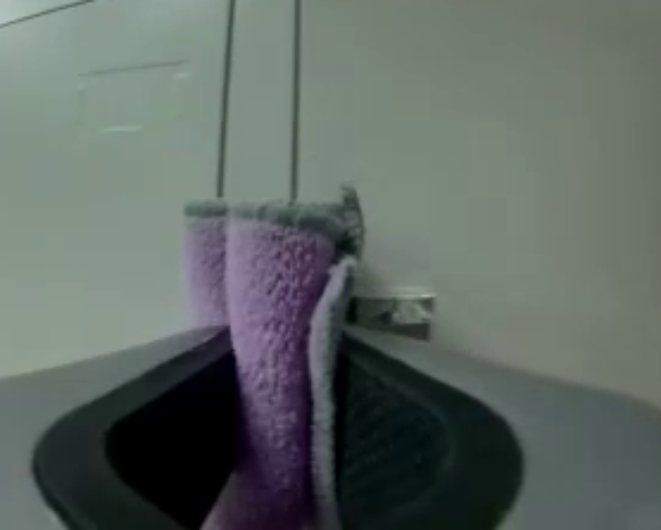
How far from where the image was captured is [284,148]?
139 millimetres

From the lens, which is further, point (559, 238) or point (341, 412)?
point (559, 238)

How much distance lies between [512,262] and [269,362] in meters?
0.10

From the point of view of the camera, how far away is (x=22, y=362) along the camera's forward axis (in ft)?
0.55

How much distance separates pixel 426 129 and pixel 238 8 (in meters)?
0.10

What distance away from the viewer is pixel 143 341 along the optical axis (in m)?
0.16

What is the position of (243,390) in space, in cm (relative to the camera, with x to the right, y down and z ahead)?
(-2.4, 3.6, 10.3)

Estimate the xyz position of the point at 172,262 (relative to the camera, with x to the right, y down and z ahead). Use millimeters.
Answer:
(-68, 1, 150)

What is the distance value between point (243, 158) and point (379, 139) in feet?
0.18

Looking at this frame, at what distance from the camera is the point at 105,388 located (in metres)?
0.07

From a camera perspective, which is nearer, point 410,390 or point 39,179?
point 410,390

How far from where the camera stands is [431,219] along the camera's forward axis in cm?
13.8

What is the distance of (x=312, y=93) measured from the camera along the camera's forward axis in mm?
134

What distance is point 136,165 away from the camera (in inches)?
5.72

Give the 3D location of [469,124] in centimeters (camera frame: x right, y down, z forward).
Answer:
(5.6, -5.2, 13.2)

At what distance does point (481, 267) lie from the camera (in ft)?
0.46

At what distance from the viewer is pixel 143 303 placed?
154mm

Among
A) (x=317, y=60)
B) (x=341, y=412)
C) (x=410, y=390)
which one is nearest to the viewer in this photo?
(x=410, y=390)

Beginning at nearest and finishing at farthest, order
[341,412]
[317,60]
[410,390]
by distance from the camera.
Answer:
[410,390], [341,412], [317,60]

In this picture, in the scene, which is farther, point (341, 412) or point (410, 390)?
point (341, 412)

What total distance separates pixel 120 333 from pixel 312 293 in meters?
0.11

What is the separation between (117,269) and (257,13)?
136 mm
